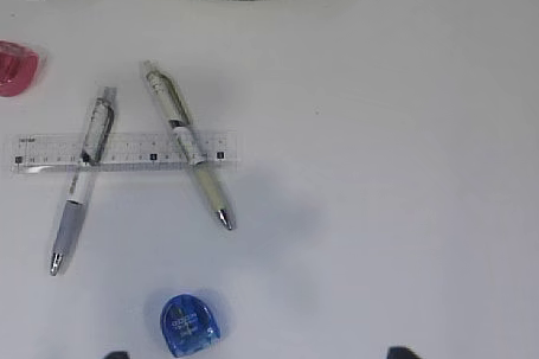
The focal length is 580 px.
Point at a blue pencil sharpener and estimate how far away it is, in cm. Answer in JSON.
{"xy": [188, 325], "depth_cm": 39.9}
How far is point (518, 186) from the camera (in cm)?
42.9
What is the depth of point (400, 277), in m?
0.418
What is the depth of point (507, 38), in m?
0.452
